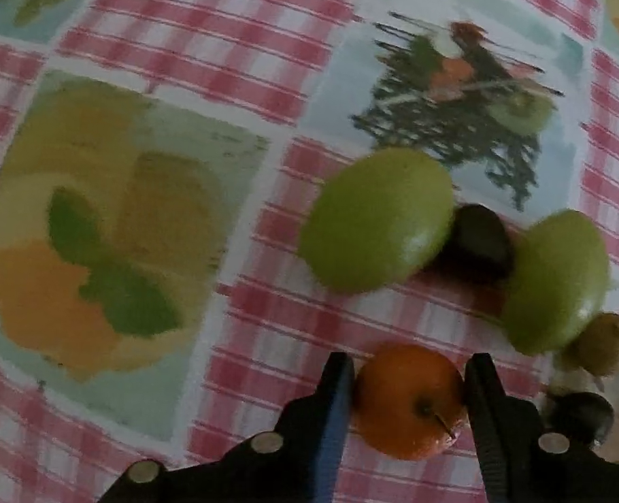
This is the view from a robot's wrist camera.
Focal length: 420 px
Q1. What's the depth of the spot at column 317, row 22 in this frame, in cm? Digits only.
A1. 16.2

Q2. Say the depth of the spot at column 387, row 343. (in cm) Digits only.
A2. 14.3

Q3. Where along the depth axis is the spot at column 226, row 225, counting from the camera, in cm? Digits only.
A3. 14.6

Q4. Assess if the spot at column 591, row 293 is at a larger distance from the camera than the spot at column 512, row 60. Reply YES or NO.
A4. NO

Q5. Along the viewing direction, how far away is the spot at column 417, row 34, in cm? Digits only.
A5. 16.4

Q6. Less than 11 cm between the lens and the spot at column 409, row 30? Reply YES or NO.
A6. NO

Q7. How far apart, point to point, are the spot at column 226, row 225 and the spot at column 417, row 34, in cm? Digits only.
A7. 11.6

